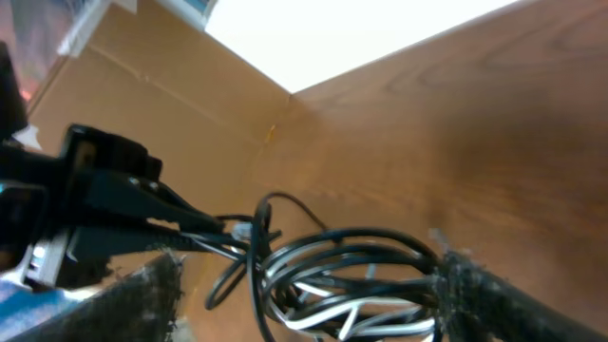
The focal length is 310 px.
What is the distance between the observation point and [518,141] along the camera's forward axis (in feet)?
1.18

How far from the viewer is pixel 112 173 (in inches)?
6.98

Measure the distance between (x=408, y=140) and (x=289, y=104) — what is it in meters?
0.62

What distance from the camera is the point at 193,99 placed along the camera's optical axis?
95.2cm

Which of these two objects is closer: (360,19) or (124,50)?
(360,19)

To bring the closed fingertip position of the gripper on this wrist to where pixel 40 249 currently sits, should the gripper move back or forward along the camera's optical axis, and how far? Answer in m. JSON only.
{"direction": "forward", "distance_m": 0.076}

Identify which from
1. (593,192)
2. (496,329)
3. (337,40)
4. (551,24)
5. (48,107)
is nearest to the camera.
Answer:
(496,329)

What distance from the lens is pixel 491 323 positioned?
0.228 feet

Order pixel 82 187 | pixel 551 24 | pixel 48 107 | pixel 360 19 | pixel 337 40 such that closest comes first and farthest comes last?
pixel 82 187, pixel 551 24, pixel 360 19, pixel 337 40, pixel 48 107

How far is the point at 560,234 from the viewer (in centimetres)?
28.5

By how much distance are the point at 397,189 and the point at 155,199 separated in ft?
1.25

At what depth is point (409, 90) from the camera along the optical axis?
22.48 inches

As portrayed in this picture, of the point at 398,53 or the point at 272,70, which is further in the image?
the point at 272,70

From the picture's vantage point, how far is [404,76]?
606 mm

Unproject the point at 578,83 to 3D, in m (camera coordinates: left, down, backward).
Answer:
(-0.306, -0.095, -0.337)

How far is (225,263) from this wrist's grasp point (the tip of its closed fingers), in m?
0.84

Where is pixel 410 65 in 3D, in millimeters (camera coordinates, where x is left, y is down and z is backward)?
(-217, -207, -608)

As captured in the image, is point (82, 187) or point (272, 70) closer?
point (82, 187)

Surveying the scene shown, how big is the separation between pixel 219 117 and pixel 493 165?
2.666 ft

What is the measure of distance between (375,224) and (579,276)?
0.25 metres

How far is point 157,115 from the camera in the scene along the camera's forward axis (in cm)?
90.5

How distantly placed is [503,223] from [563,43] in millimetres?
239

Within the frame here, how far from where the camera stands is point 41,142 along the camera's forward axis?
30.68 inches

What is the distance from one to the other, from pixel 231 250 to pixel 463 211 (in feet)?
1.01

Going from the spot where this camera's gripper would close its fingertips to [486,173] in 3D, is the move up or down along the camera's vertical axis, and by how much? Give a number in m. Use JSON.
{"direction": "up", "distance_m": 0.030}

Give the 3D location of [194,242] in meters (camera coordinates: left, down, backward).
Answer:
(0.063, 0.043, -0.181)

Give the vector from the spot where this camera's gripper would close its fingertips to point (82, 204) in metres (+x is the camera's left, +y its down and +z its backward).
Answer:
(0.124, -0.015, -0.079)
